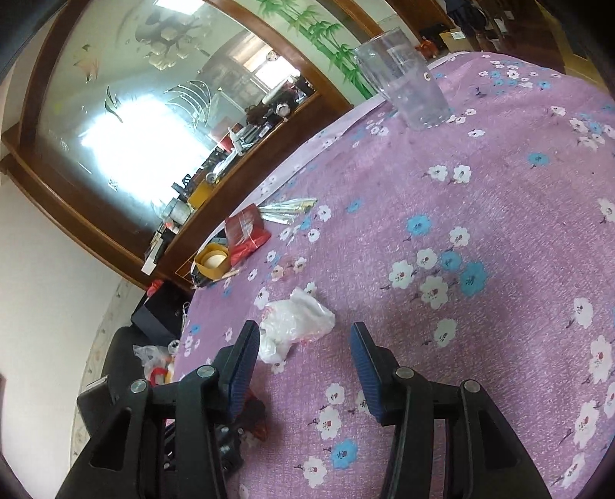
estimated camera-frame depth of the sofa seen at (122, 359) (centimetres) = 95.7
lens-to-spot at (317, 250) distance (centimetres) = 28.2
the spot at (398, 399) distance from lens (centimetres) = 6.3
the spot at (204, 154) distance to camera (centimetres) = 84.9
